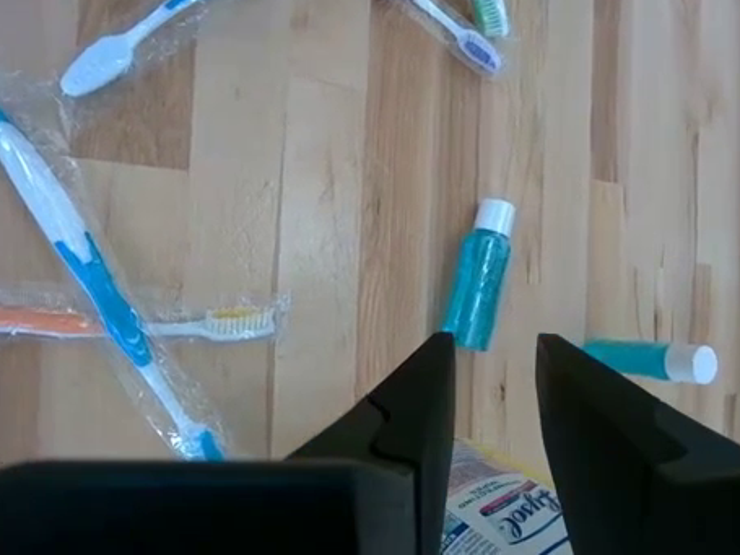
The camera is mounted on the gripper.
fingertips—the toothbrush at <100, 65> distance (cm)?
21.1 cm.

how much left or right till im lined up with the small blue white-capped bottle at <675, 362>
Report lengths in cm.
Right 12.5 cm.

Along the gripper's pointing direction, would the small blue white-capped bottle at <675, 362> lie beyond a 32 cm advance? Reply YES or NO.
NO.

